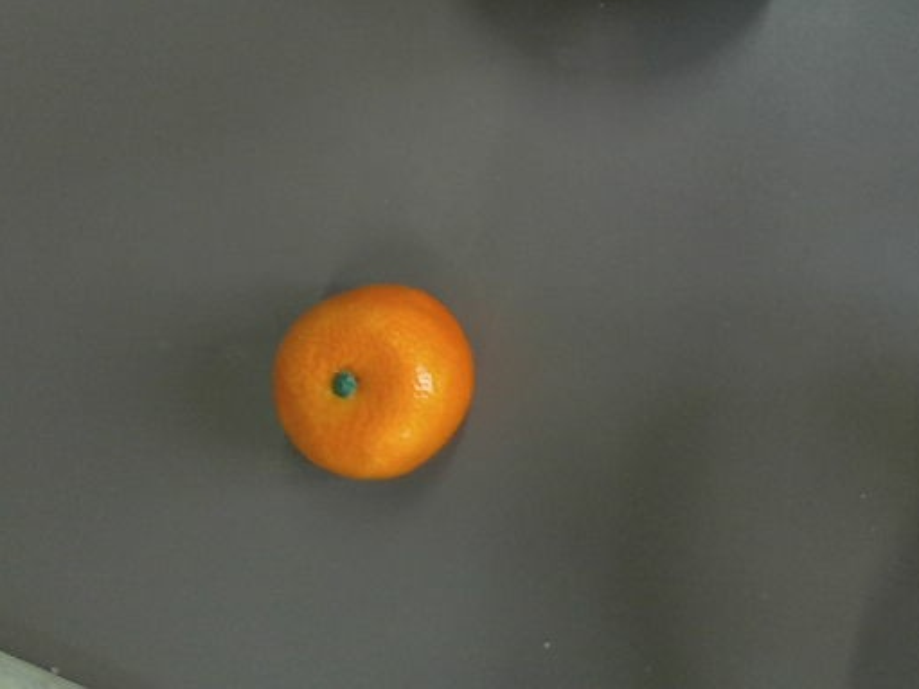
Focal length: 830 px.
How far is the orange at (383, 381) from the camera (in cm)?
29.6
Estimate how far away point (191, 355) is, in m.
0.35
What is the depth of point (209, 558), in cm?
34.6
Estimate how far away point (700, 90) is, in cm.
34.0
